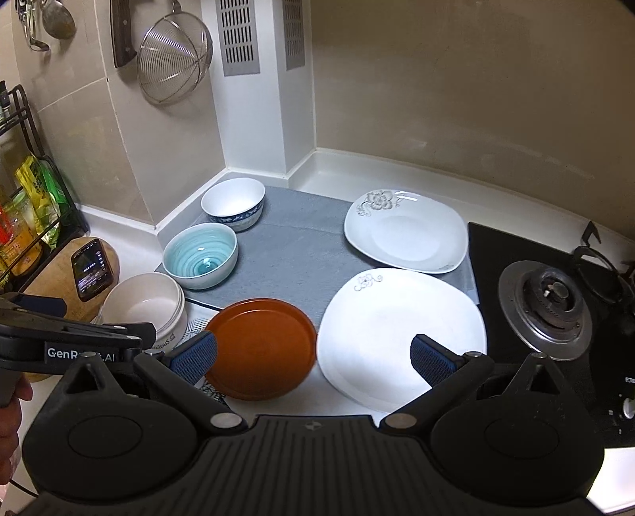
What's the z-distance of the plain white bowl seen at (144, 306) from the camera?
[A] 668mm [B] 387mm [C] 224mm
[B] 387mm
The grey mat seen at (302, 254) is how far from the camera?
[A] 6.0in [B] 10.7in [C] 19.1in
[C] 19.1in
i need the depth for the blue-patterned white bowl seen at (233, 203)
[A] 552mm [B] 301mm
[A] 552mm
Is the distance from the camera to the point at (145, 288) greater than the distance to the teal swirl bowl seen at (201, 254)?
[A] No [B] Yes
[A] No
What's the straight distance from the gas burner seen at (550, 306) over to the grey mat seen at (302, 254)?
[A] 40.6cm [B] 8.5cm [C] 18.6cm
[A] 40.6cm
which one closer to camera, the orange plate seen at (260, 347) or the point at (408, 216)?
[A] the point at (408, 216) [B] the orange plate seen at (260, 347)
[B] the orange plate seen at (260, 347)
